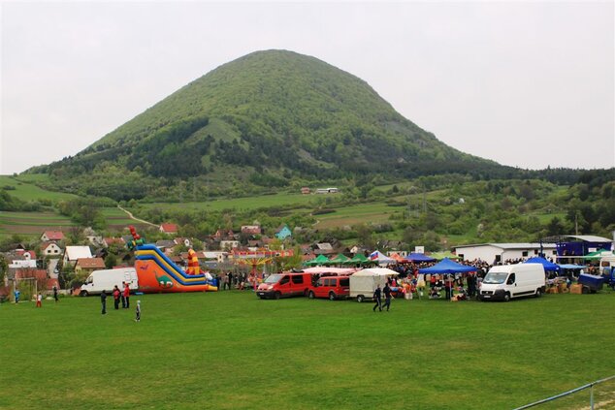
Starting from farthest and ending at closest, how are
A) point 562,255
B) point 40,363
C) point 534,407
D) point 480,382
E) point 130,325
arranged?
point 562,255 → point 130,325 → point 40,363 → point 480,382 → point 534,407

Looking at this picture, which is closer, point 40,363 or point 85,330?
point 40,363

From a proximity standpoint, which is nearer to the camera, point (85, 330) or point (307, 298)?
point (85, 330)

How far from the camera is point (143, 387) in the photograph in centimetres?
1384

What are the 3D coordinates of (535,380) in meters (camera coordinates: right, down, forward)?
(4.75, 3.65, 13.36)

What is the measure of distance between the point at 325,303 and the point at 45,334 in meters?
14.9

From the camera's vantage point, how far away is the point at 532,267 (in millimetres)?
32656

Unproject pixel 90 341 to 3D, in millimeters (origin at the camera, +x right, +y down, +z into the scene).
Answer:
(-7039, 4441, 20859)

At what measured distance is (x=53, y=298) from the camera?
4238cm

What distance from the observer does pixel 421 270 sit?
116 feet

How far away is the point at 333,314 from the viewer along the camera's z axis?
2745cm

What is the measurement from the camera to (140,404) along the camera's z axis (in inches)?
487

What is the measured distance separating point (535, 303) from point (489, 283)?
8.77 ft

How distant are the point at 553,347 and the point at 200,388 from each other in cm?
952

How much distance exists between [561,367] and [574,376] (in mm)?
910

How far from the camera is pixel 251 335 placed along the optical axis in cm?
2105

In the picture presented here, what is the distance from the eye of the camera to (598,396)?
955cm

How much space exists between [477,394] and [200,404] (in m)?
5.32

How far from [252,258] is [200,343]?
1486 inches

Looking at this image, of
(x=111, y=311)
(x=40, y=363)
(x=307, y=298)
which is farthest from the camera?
(x=307, y=298)

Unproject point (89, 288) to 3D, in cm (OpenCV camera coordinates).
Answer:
(-1485, 569, 4381)

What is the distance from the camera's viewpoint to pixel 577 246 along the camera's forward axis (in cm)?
6172

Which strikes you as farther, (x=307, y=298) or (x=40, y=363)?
(x=307, y=298)
